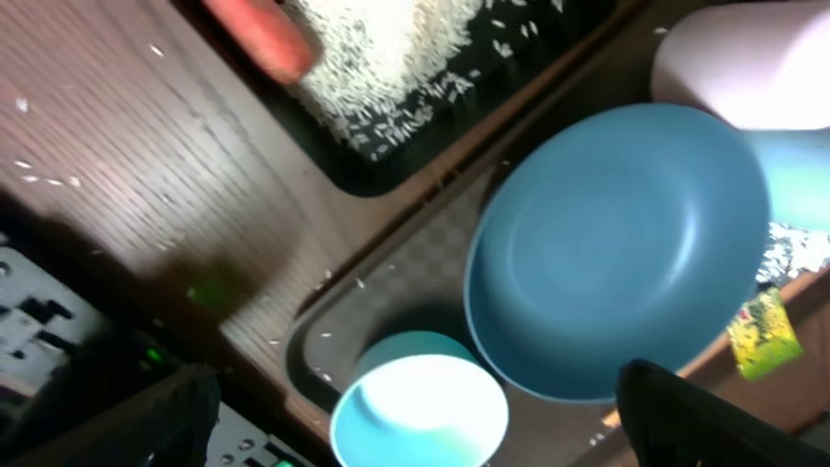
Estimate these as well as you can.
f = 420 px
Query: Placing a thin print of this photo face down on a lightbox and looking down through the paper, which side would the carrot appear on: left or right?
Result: right
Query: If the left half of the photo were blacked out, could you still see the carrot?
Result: no
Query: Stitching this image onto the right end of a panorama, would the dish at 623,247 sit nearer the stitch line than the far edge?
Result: no
